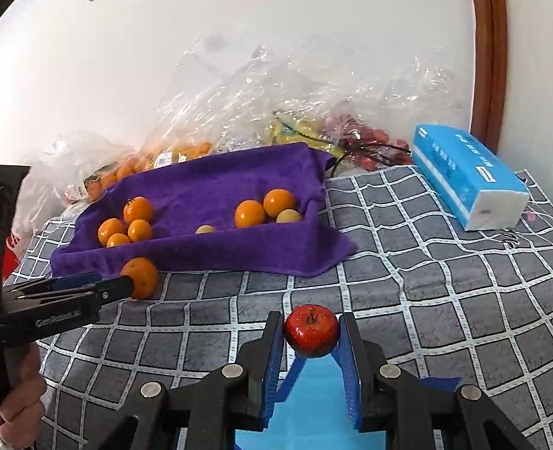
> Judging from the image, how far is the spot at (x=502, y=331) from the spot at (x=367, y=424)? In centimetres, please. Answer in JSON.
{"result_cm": 16.3}
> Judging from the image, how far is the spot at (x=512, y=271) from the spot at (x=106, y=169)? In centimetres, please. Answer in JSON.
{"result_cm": 65.5}
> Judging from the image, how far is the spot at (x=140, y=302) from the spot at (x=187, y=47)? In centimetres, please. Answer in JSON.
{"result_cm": 47.7}
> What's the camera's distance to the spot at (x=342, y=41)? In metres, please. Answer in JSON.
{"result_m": 0.416}
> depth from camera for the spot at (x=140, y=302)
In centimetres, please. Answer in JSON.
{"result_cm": 23.6}
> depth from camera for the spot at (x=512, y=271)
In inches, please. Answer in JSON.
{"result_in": 6.6}
